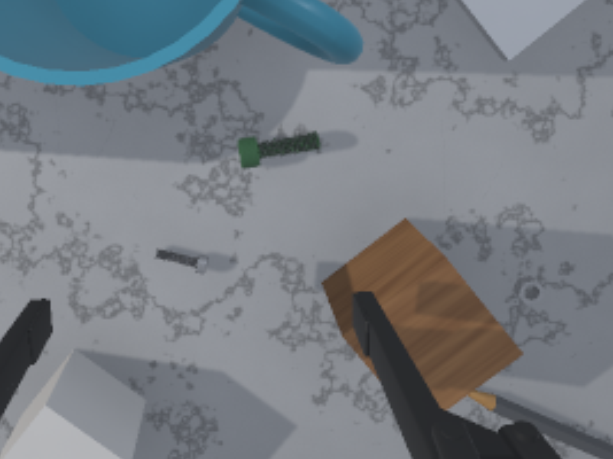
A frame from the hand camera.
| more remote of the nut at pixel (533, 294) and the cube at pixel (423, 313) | nut |
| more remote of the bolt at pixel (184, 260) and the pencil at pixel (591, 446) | pencil |
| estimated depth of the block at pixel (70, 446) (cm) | 21.8 |
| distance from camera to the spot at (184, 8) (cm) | 20.5 |
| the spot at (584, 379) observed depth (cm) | 28.3 |
